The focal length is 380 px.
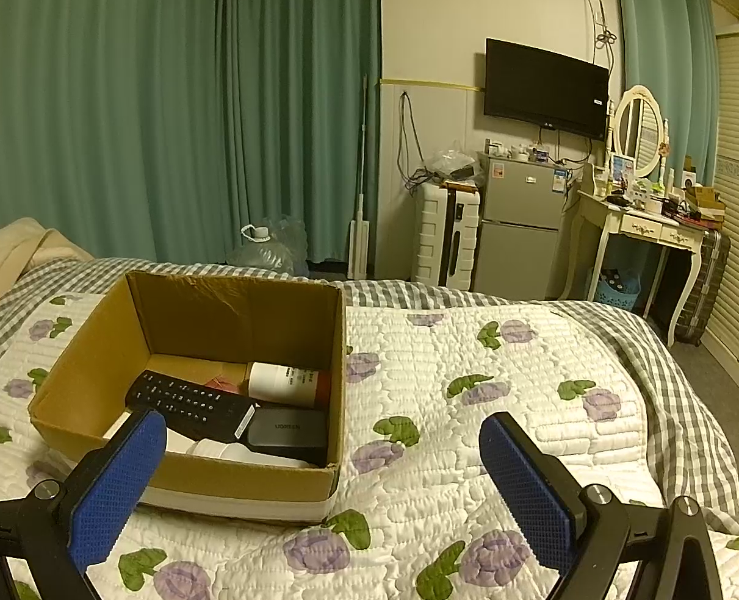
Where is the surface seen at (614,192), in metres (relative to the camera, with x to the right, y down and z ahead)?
(1.389, -0.586, 1.717)

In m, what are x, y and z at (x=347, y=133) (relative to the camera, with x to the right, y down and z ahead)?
(-0.114, -1.011, 2.128)

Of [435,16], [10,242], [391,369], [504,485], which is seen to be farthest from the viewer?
[435,16]

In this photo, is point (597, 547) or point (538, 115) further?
point (538, 115)

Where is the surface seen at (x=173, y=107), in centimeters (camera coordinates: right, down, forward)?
(-94.0, -96.6, 148.8)

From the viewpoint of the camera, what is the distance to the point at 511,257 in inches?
72.71

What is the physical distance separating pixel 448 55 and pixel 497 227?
1.048 m

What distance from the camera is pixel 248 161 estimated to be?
223.2 cm

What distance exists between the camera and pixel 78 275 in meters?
0.490

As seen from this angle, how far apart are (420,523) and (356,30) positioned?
7.819 feet

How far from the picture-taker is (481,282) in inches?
75.97

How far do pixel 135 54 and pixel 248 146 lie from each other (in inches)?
43.24

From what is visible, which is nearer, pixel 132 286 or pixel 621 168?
pixel 132 286

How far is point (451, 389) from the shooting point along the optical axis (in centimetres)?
36.3

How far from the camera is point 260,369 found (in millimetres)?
333

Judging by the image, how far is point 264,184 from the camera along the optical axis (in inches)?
90.42

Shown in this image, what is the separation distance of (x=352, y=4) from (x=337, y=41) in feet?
0.879

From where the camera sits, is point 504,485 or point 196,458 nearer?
point 504,485

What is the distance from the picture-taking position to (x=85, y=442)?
0.170 m

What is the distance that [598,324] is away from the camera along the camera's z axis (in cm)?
44.1

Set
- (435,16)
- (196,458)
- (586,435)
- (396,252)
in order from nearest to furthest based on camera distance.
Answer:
(196,458) → (586,435) → (435,16) → (396,252)

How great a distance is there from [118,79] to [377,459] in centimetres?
160.7

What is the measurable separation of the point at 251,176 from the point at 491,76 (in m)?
1.620
